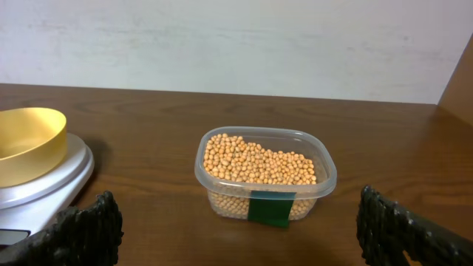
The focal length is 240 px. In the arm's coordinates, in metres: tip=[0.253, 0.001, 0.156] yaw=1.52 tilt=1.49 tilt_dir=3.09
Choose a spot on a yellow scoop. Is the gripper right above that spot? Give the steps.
Yellow scoop: pixel (26, 152)
Spot straight below the gripper: below the picture
Error right in the picture ≈ -0.214 m
Error up in the picture ≈ 0.136 m
Picture right, in the arm's axes = (cos(yaw), sin(yaw)) = (cos(1.52), sin(1.52)) = (0.051, 0.999)
Picture up, in the arm's axes = (-sin(yaw), cos(yaw)) = (-0.999, 0.051)
Move = error right * picture right + error up * picture up = -0.214 * (0.051, 0.999) + 0.136 * (-0.999, 0.051) = (-0.147, -0.207) m
Target = tip + move = (0.253, 0.001) + (-0.147, -0.207) = (0.106, -0.206) m
Length of the move = sqrt((-0.147)^2 + (-0.207)^2) = 0.254 m
Lined up (within 0.02 m)? 0.254 >= 0.02, so no
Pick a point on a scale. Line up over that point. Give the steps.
Scale: pixel (33, 199)
Spot straight below the gripper: below the picture
Error right in the picture ≈ -0.222 m
Error up in the picture ≈ 0.126 m
Picture right, in the arm's axes = (cos(yaw), sin(yaw)) = (cos(1.52), sin(1.52)) = (0.051, 0.999)
Picture up, in the arm's axes = (-sin(yaw), cos(yaw)) = (-0.999, 0.051)
Move = error right * picture right + error up * picture up = -0.222 * (0.051, 0.999) + 0.126 * (-0.999, 0.051) = (-0.137, -0.215) m
Target = tip + move = (0.253, 0.001) + (-0.137, -0.215) = (0.116, -0.214) m
Length of the move = sqrt((-0.137)^2 + (-0.215)^2) = 0.255 m
Lined up before moving (within 0.02 m)? 0.255 >= 0.02, so no
